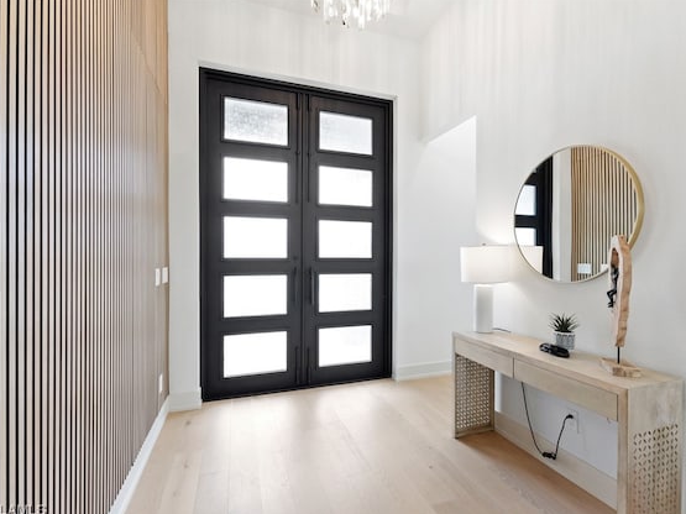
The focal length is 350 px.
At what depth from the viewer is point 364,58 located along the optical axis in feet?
11.6

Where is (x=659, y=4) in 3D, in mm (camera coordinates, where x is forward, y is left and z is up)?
(1597, -1490, 1189)

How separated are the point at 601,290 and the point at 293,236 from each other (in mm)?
2467

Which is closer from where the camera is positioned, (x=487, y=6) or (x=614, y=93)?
(x=614, y=93)

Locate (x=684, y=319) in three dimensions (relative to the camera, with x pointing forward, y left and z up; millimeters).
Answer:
(1500, -1519, -278)

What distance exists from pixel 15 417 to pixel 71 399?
1.04ft

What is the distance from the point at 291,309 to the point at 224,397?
3.14ft

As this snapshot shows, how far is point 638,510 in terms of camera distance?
1.39 m

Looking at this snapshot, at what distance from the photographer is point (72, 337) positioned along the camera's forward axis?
1295 mm

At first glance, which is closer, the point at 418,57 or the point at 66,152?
the point at 66,152

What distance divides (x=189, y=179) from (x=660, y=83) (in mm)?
3113

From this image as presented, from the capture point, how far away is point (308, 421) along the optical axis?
2.72m

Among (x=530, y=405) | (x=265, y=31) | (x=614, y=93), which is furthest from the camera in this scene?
(x=265, y=31)

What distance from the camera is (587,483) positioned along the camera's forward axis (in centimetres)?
186

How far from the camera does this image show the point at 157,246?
2.60 meters

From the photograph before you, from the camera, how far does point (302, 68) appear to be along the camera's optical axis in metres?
3.32

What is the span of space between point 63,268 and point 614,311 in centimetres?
224

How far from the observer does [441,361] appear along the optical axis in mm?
3791

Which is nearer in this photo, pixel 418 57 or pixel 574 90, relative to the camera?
pixel 574 90

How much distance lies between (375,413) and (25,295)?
8.02 ft

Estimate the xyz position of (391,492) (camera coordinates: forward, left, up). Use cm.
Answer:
(187, -26, -126)

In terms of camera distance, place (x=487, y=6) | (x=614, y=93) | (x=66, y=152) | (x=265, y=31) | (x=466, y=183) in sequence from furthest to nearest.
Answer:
1. (x=466, y=183)
2. (x=265, y=31)
3. (x=487, y=6)
4. (x=614, y=93)
5. (x=66, y=152)

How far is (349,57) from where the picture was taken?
11.4 ft
